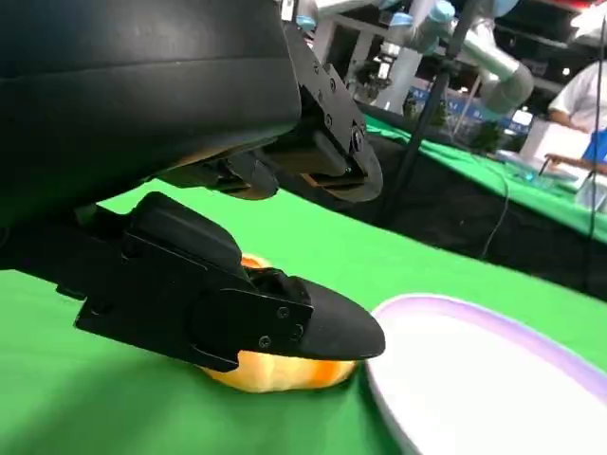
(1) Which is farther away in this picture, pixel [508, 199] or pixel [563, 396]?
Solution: Pixel [508, 199].
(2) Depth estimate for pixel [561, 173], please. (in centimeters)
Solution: About 120.7 cm.
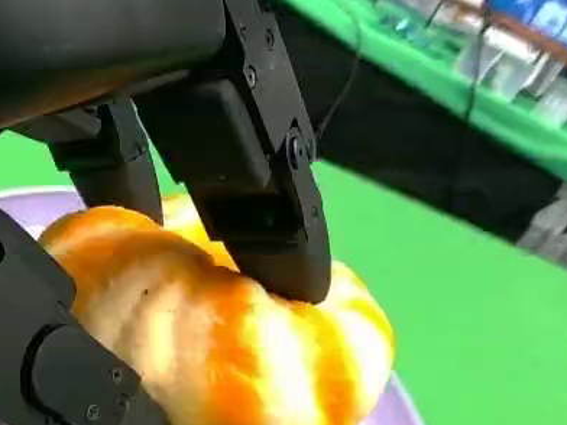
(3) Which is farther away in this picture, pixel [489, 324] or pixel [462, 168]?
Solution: Pixel [462, 168].
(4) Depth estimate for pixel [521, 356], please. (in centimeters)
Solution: About 36.5 cm.
